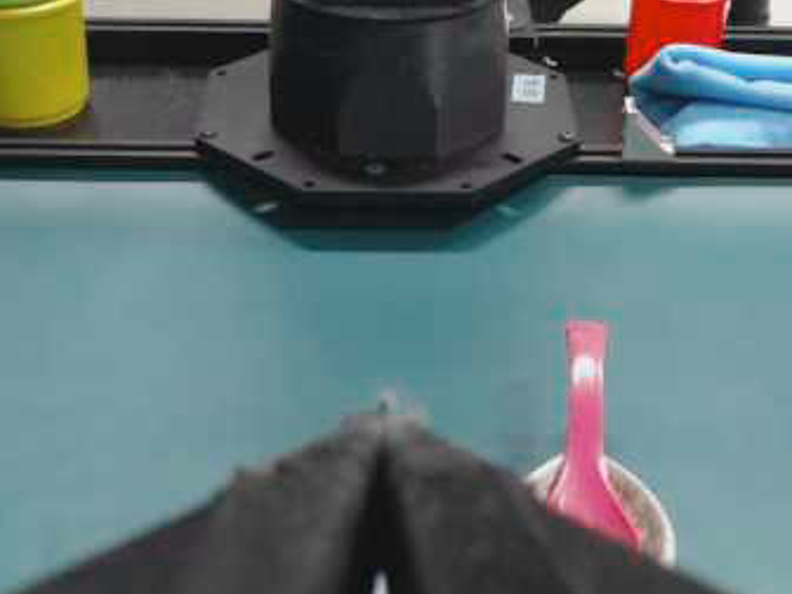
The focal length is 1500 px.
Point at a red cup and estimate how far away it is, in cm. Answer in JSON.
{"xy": [677, 10], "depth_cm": 82.8}
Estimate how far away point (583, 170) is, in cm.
75.5
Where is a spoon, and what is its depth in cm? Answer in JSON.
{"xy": [585, 441], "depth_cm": 52.3}
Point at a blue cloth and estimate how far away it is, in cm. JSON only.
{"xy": [774, 97], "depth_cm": 79.8}
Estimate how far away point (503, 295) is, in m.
0.654
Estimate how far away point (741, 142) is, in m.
0.786
